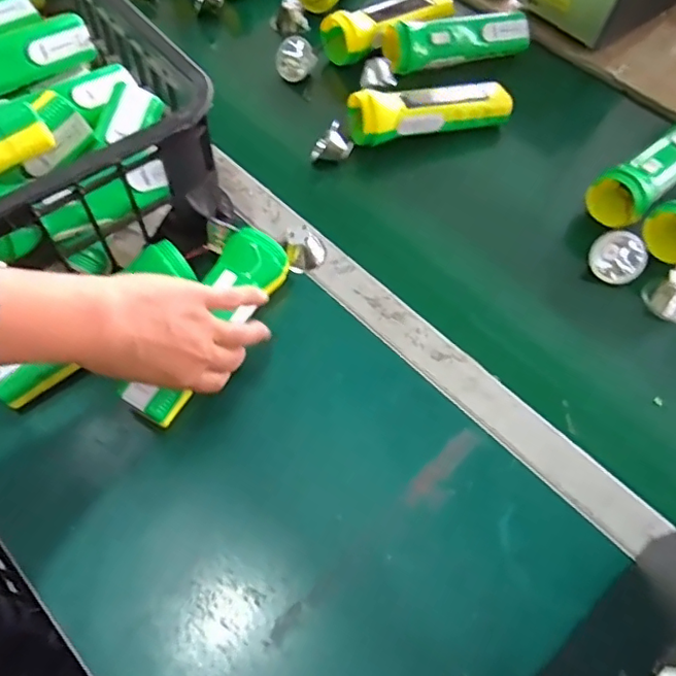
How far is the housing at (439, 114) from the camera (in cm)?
57.7
